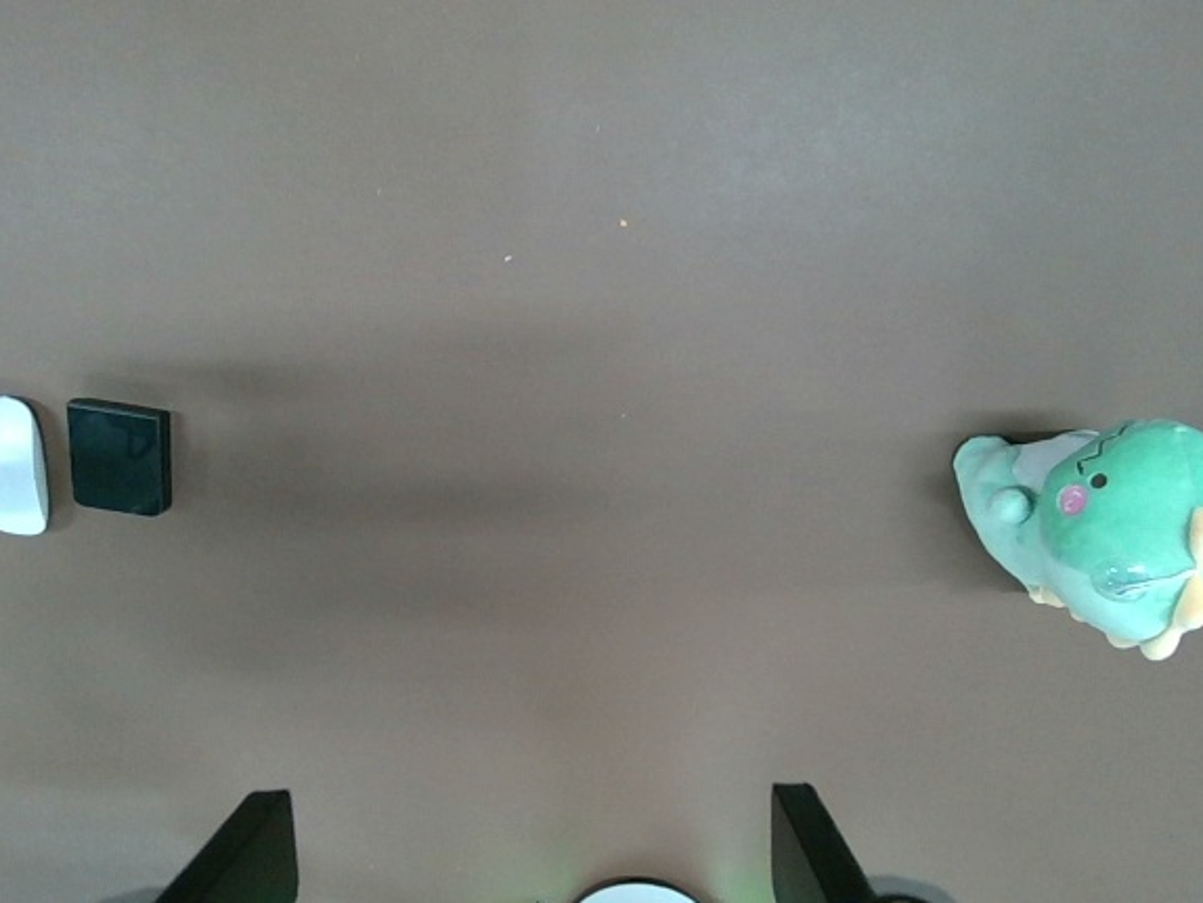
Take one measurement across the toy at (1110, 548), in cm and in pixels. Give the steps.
Physical size ≈ 12.3 cm
Opposite edges: (1099, 435), (1120, 645)
Apparent size = √((1120 - 1099)² + (645 - 435)²) = 211 px
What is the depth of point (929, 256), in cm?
54.5
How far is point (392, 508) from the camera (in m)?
0.631
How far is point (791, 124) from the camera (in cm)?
52.4
